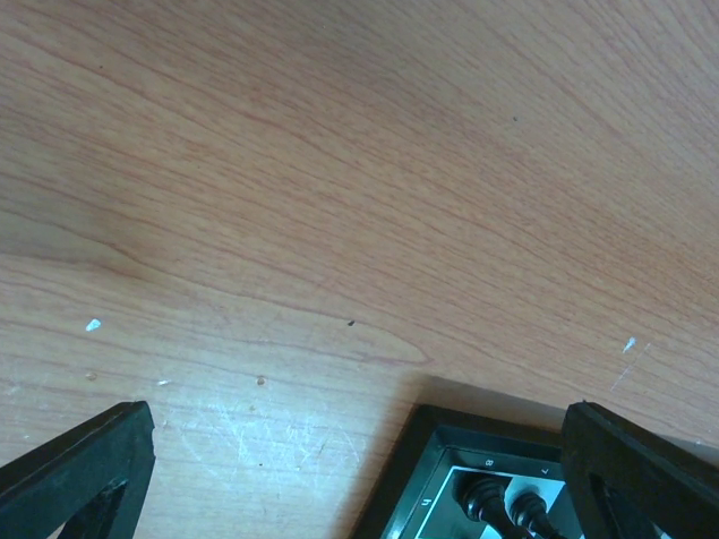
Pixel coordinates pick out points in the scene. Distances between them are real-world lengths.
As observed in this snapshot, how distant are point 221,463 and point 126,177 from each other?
9.5 cm

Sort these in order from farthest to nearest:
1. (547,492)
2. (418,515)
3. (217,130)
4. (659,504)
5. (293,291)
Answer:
(547,492)
(418,515)
(293,291)
(217,130)
(659,504)

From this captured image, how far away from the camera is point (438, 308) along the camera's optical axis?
0.157 meters

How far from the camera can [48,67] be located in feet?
0.321

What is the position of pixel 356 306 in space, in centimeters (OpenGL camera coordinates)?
(-0.1, -1.2, -14.5)

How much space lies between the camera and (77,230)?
0.110 meters

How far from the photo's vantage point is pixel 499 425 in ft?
0.584

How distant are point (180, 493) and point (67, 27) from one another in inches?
5.32

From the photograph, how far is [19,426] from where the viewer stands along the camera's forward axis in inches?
4.67

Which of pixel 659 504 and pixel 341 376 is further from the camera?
pixel 341 376

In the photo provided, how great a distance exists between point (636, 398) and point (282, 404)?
0.177 meters

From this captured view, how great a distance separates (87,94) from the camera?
0.334 ft

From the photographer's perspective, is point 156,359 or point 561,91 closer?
point 156,359

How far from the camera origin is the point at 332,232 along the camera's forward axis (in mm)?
134

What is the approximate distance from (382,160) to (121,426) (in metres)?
0.095

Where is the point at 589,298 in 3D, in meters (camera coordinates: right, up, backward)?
(0.095, -0.012, -0.183)

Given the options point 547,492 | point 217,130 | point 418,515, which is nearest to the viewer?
point 217,130

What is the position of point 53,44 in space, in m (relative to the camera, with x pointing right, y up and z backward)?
(-0.068, 0.050, -0.097)

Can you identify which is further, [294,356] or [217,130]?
[294,356]

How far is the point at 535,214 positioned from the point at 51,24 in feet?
0.490

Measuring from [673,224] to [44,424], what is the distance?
0.238 meters

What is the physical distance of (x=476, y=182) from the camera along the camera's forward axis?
0.481 feet

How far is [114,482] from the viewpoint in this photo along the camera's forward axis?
3.18 inches
